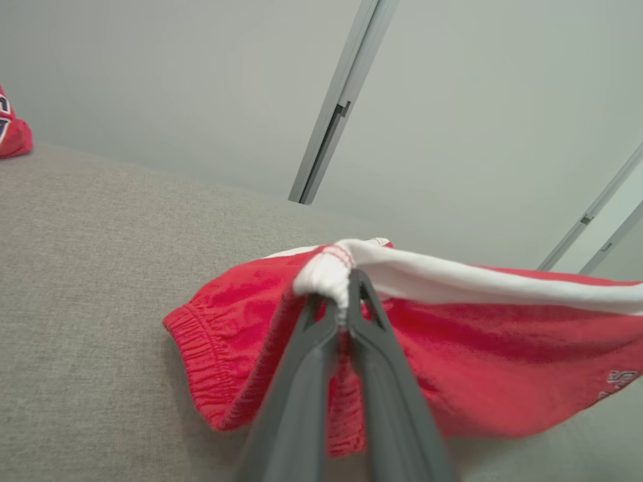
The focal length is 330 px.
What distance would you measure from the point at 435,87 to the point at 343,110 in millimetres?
218

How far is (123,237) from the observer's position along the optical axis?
0.267 meters

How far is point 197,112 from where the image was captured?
630mm

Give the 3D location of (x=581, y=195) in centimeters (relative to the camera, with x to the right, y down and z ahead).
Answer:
(86.5, -15.2, 101.7)

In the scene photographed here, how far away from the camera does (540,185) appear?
0.952m

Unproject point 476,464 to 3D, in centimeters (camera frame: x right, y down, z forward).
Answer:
(10.6, 15.4, 21.8)

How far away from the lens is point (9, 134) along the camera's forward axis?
305 millimetres

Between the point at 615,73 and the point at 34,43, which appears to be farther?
the point at 615,73

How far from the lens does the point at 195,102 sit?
618mm

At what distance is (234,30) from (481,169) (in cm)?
68.4

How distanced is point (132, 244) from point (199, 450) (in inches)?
6.45

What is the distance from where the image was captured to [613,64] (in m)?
0.765

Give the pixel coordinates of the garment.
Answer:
(457, 348)

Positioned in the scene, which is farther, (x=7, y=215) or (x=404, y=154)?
(x=404, y=154)

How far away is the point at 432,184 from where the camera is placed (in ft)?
2.852

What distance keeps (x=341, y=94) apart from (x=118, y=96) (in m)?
0.409

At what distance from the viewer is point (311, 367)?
6.8cm

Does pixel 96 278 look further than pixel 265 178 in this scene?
No
